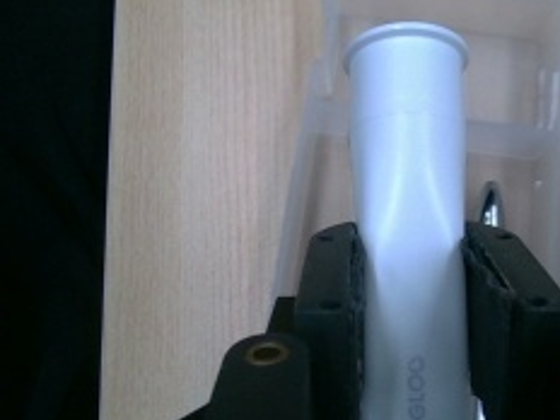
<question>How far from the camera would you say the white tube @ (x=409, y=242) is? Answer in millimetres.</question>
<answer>Estimated at 83 millimetres.</answer>
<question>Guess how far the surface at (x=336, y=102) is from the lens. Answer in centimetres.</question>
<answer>16.0 centimetres.</answer>
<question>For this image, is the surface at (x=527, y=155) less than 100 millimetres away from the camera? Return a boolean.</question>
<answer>false</answer>
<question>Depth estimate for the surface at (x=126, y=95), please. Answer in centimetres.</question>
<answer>I'd say 17.1 centimetres.</answer>
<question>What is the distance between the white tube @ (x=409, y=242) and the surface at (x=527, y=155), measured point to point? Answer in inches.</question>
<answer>About 3.4 inches apart.</answer>
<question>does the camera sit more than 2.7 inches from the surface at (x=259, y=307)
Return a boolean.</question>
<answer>true</answer>
